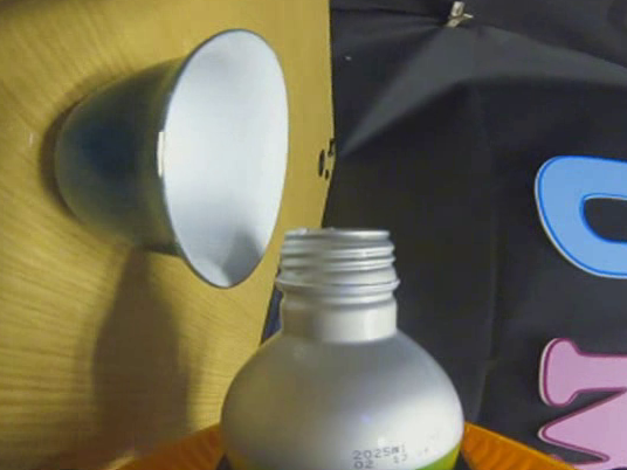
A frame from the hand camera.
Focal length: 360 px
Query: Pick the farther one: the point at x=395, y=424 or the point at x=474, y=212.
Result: the point at x=474, y=212
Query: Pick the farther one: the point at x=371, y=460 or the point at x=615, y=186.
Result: the point at x=615, y=186
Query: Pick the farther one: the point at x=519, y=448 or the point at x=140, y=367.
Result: the point at x=140, y=367
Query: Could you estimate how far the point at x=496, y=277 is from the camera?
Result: 439 mm
